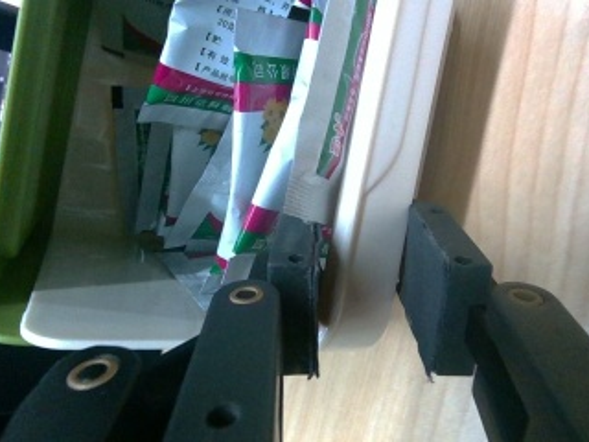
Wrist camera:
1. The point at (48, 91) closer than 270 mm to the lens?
Yes
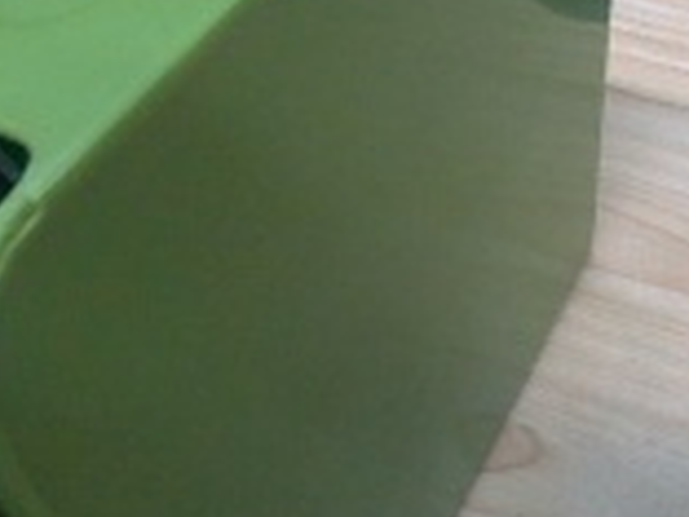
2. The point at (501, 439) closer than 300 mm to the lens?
Yes
